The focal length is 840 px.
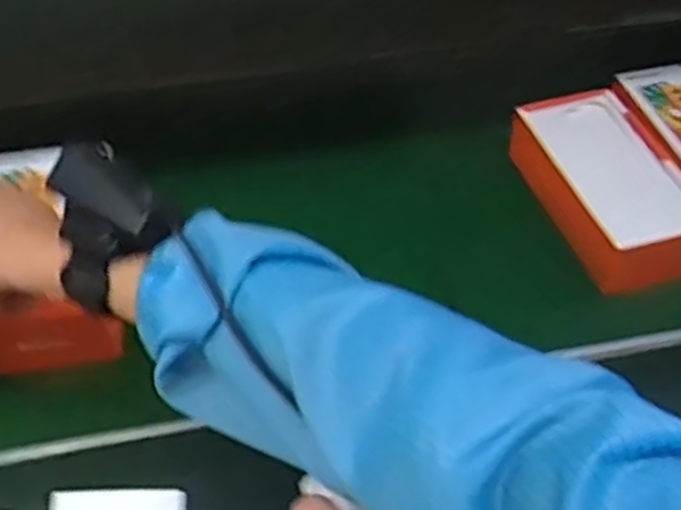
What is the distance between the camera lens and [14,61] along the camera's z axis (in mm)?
1410

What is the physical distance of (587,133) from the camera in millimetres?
726

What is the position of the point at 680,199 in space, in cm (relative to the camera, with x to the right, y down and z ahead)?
(27.0, -4.4, 65.6)

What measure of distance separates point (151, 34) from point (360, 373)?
1168 millimetres

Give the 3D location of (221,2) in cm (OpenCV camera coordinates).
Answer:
(-18.8, -39.9, 135.2)

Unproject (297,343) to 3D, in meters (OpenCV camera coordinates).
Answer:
(-0.020, 0.041, 0.387)

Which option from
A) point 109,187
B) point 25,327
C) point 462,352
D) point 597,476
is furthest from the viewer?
point 25,327

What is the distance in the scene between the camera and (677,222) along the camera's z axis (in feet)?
2.19

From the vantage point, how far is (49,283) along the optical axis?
457 millimetres

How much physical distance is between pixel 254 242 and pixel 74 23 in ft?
3.72

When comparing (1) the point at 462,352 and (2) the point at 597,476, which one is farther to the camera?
(1) the point at 462,352

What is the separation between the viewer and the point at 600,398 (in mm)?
317

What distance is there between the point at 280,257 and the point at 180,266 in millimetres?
50

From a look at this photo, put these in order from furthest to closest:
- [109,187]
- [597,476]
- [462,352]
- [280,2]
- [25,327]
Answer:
1. [280,2]
2. [25,327]
3. [109,187]
4. [462,352]
5. [597,476]

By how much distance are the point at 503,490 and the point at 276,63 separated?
3.666 ft

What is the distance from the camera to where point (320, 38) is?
1.28 m

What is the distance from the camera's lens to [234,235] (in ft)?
1.41

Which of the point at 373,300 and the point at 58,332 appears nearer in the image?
the point at 373,300

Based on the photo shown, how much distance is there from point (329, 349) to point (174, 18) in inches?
44.48

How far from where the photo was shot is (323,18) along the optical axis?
1.25 m

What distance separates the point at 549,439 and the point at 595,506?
34mm

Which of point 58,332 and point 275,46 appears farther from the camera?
point 275,46

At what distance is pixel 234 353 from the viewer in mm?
417
